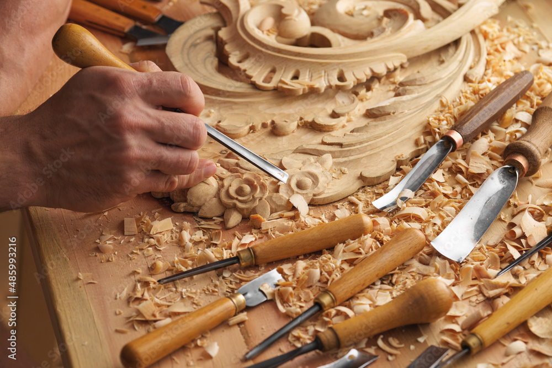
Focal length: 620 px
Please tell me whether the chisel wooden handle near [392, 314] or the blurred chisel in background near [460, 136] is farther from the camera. blurred chisel in background
